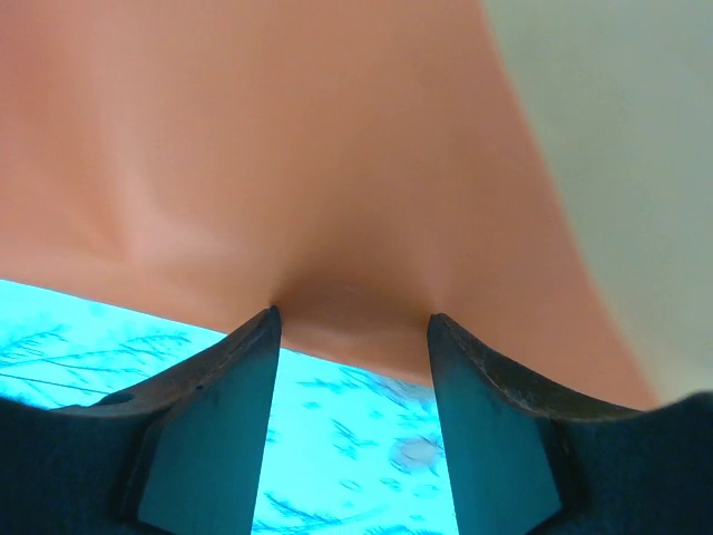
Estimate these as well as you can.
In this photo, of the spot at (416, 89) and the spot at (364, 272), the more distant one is the spot at (364, 272).
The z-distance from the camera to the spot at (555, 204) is 13.6 centimetres.
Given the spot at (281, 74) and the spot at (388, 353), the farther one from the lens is the spot at (388, 353).
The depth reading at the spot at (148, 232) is 14.6 centimetres.
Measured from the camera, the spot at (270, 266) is 14.8 centimetres away.
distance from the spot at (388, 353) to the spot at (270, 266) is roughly 5.2 centimetres
